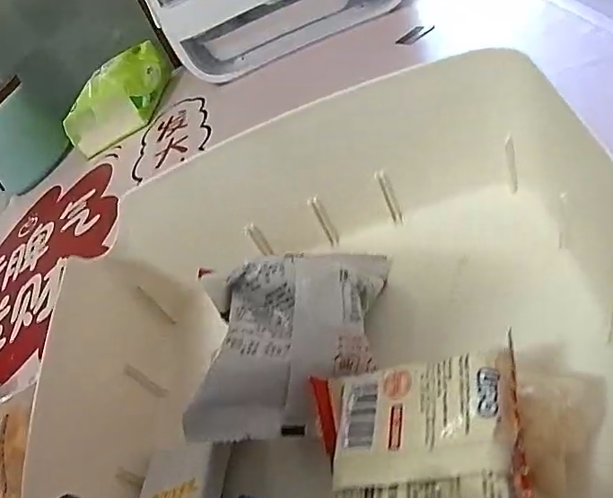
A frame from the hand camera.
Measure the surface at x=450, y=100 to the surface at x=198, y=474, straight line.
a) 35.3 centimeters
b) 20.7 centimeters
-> b)
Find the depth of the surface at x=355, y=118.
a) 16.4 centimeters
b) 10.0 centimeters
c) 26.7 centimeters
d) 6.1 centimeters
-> c)
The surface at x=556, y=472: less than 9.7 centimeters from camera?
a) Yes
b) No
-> b)
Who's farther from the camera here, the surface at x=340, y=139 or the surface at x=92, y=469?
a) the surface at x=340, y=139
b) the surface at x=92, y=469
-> a)
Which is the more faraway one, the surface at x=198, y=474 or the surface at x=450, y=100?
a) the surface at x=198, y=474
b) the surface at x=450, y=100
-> b)
